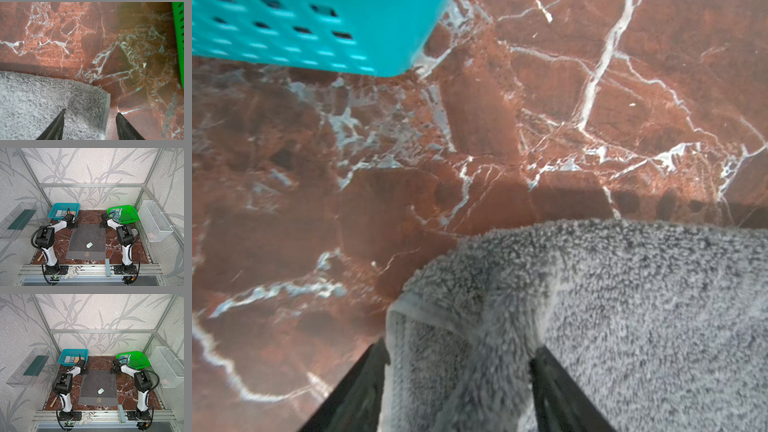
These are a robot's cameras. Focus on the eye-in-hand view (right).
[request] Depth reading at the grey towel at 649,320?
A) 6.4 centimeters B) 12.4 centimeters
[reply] B)
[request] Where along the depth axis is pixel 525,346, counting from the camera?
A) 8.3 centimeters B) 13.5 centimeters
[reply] A)
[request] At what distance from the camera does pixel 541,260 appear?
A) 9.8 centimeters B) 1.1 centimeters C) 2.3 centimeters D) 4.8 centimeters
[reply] A)
